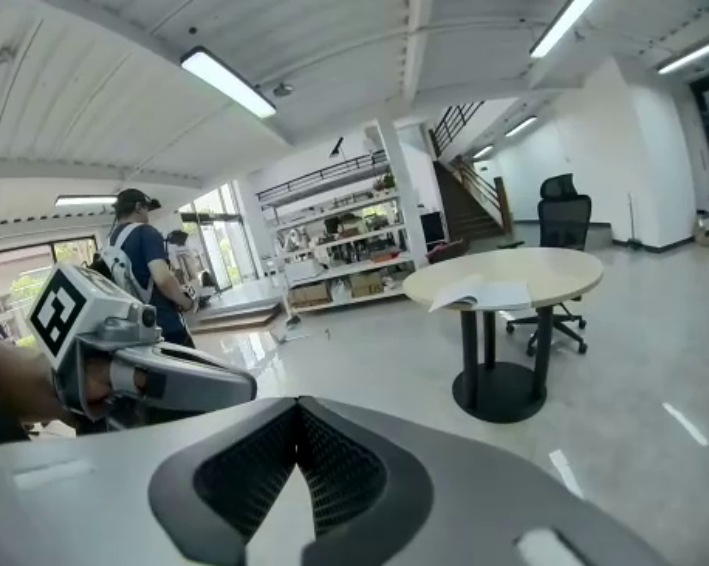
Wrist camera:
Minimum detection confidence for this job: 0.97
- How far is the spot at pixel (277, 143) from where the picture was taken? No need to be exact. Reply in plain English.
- The depth is 3.1m.
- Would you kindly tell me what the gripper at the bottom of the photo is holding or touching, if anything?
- Nothing; its jaws are empty.
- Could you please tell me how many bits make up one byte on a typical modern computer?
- Eight bits
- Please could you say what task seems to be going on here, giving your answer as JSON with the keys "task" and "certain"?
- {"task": "moving hand-held grippers through a room, with nothing grasped yet", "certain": false}
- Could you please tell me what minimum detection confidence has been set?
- 0.97
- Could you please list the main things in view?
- A round table with papers on it, a black office chair, white shelves full of items, a staircase, a person with a backpack, and gripper devices are in view.
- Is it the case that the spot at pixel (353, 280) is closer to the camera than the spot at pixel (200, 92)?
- no
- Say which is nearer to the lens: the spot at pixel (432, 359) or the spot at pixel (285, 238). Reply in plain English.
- The spot at pixel (432, 359) is closest.
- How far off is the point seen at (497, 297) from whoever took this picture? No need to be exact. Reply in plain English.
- That's 0.8m.
